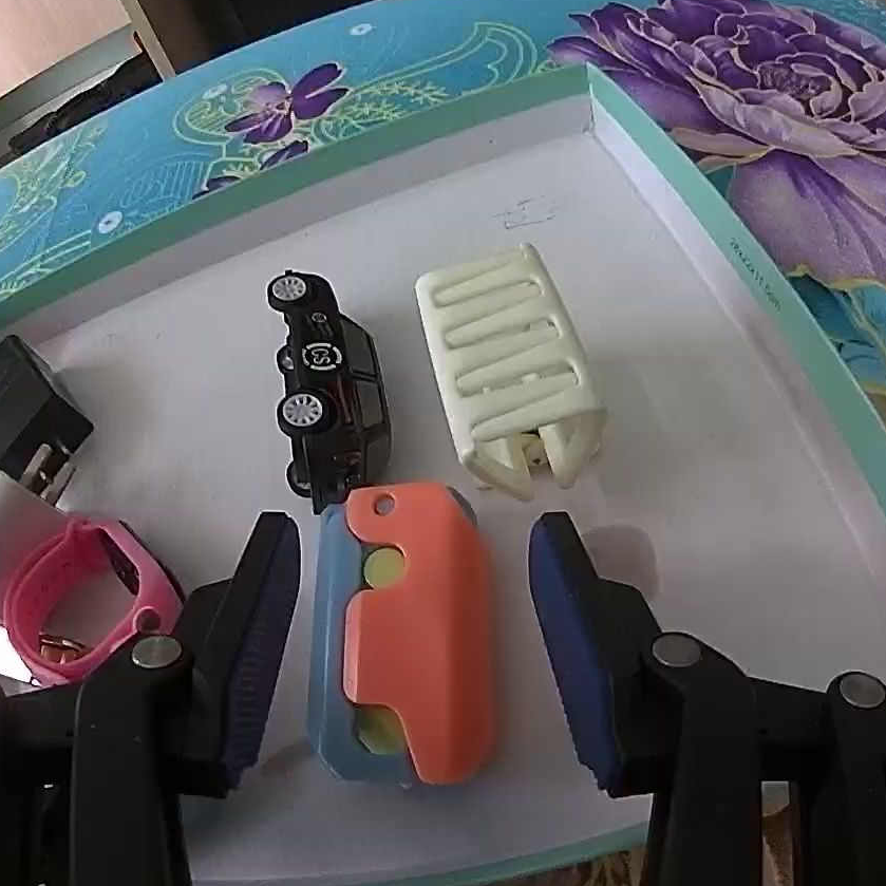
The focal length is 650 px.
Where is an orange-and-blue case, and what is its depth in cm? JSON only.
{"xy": [412, 653], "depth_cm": 12.8}
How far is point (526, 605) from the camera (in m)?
0.15
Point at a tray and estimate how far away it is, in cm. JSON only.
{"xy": [760, 272], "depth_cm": 15.4}
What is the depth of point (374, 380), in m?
0.17
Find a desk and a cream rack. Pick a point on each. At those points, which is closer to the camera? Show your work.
Desk: at (781, 82), depth: about 22.9 cm
Cream rack: at (512, 352), depth: about 13.4 cm
Depths: 13.4 < 22.9
Closer: cream rack
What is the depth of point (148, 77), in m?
1.16
